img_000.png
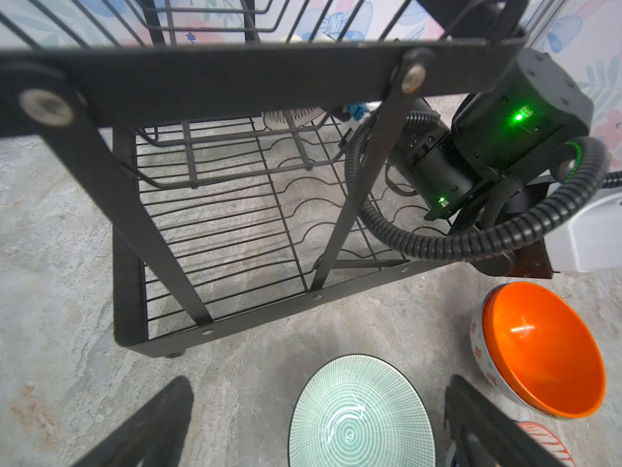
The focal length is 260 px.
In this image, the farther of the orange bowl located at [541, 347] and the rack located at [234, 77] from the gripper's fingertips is the orange bowl.
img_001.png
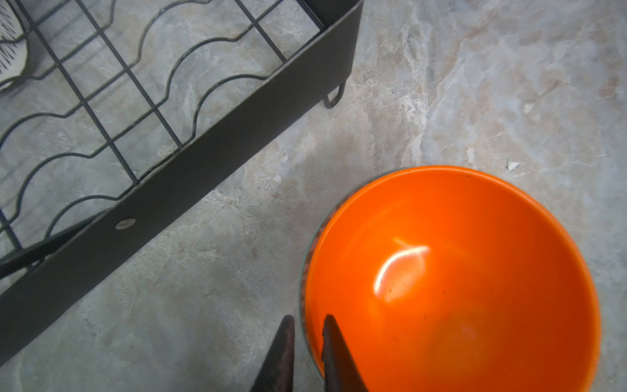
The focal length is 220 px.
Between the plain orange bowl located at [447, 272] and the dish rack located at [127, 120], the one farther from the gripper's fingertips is the dish rack.
